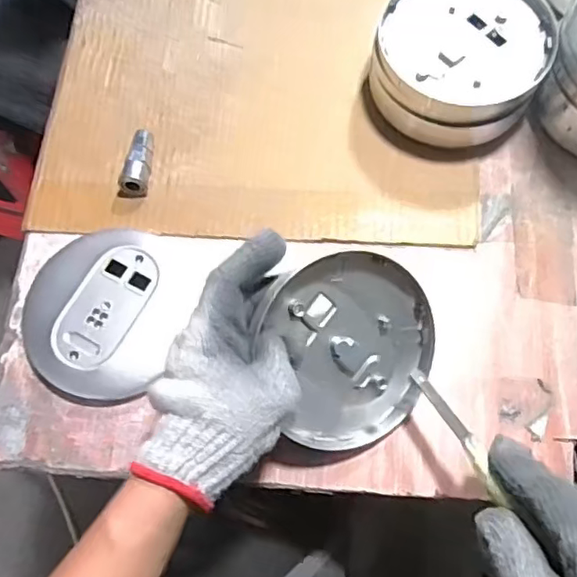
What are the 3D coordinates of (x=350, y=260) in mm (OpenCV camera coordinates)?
(42, -19, 397)

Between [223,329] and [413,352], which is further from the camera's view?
[413,352]

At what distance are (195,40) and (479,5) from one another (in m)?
0.253

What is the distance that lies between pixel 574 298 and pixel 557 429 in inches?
4.06

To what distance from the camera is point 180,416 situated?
33.9 centimetres

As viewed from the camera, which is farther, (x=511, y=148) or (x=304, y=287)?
(x=511, y=148)

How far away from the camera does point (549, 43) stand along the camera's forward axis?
458mm

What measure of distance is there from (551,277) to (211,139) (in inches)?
12.01

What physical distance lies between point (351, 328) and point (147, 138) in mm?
242

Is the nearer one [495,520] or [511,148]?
[495,520]

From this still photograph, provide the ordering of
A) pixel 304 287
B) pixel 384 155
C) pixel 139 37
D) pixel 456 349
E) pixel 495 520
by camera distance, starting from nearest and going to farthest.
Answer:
1. pixel 495 520
2. pixel 304 287
3. pixel 456 349
4. pixel 384 155
5. pixel 139 37

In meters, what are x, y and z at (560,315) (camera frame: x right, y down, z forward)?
(0.210, 0.021, 0.448)

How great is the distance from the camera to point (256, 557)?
1.603 ft

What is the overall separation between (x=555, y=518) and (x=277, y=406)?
161mm

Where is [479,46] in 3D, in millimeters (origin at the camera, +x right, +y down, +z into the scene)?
(155, -196, 472)

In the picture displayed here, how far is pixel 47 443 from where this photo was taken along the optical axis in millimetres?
434

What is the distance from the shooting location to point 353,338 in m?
0.414

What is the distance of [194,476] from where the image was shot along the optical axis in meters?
0.332

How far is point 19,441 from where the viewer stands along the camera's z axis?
1.427 ft

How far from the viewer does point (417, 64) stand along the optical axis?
0.464m

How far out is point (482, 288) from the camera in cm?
45.7

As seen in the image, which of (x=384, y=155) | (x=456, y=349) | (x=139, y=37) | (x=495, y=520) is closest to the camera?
(x=495, y=520)

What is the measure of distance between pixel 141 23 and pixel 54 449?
39.0 centimetres
